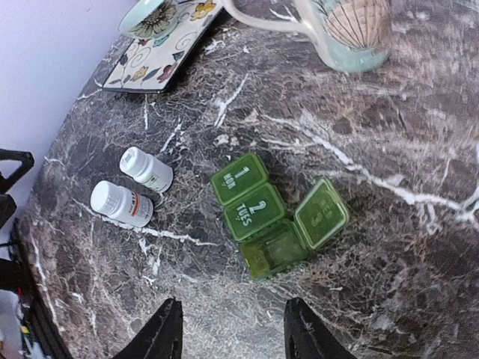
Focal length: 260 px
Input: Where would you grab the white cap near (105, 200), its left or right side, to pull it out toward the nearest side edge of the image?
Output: left
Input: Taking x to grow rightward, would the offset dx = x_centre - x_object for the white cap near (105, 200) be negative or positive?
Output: positive
